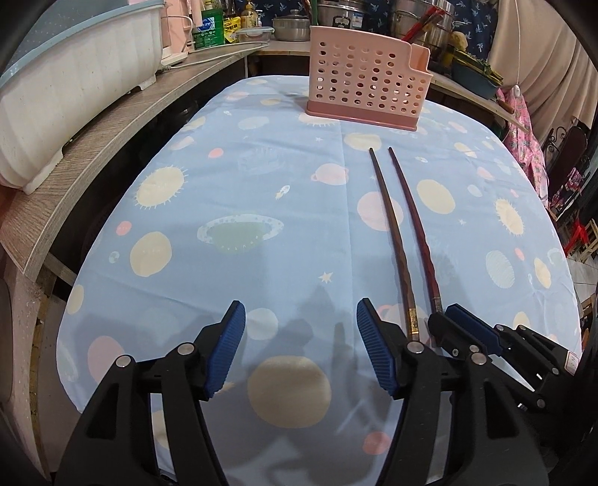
1. Range to the holder @ column 364, row 84? Report lengths in millimeters. A rough figure will do. Digits only. (Use null if it's out of view.)
260
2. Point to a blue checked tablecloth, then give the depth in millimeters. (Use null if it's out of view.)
null
3. Give a pixel on any chopsticks, and its distance along the optical axis in millimeters. (Use null if it's out of view.)
column 392, row 232, 194 mm
